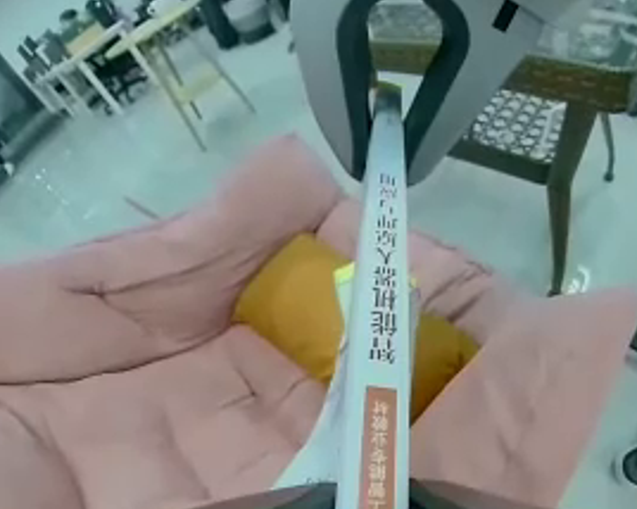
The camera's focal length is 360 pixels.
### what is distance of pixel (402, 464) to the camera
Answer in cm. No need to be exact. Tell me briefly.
Looks like 8 cm.

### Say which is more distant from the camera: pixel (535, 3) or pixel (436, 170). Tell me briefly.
Farther: pixel (436, 170)

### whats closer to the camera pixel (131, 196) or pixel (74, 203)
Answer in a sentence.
Pixel (131, 196) is closer.

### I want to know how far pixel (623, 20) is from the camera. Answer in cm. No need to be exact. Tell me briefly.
About 45 cm from the camera.

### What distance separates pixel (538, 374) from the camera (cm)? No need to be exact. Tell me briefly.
Roughly 25 cm.

